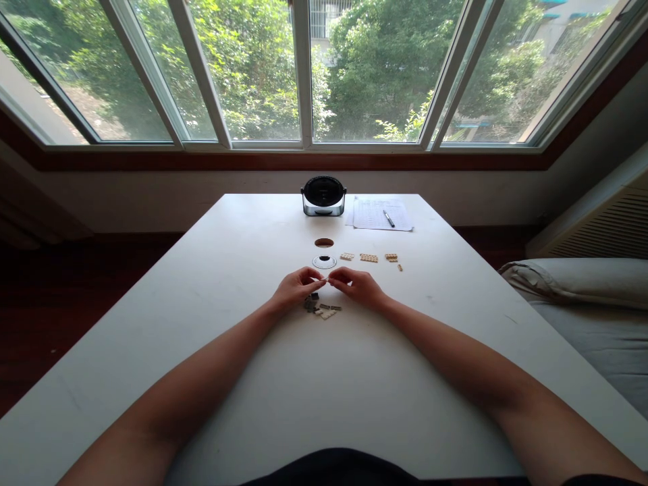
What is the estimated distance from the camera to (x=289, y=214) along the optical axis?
843 millimetres

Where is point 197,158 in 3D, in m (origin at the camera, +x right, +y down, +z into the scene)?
(-0.782, -0.698, 1.314)

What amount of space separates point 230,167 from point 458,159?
5.051 feet

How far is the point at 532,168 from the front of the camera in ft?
4.909

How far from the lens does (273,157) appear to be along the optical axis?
1328 millimetres

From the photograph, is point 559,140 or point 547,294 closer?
point 547,294

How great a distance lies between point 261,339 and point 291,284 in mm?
136

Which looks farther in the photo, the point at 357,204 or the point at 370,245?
the point at 357,204

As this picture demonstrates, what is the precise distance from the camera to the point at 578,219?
4.678ft

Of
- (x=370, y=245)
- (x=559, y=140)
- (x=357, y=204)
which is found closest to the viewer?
(x=370, y=245)

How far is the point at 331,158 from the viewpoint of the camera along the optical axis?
1.388 metres

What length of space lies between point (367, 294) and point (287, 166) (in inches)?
54.80

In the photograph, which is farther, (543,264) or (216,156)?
(216,156)

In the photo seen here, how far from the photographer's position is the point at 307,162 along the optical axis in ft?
4.651

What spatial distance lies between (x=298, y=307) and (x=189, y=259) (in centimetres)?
37.7

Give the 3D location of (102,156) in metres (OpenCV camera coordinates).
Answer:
(-1.301, -0.678, 1.252)

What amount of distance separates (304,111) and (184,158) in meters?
0.822

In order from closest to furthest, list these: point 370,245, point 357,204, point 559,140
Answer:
point 370,245 < point 357,204 < point 559,140

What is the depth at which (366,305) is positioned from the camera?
0.429 m

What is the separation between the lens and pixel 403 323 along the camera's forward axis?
1.265ft

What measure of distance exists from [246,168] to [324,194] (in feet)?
3.258

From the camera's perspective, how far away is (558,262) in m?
0.898

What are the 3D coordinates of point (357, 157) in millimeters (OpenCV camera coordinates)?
(223, -737, 1365)
